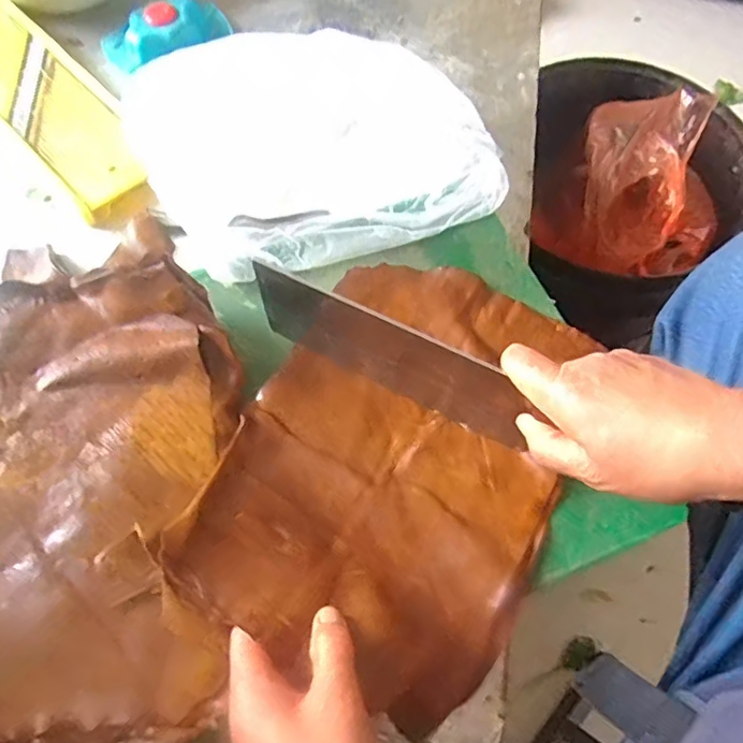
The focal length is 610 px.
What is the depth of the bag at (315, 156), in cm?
50.5
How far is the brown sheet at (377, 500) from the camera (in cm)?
41.8
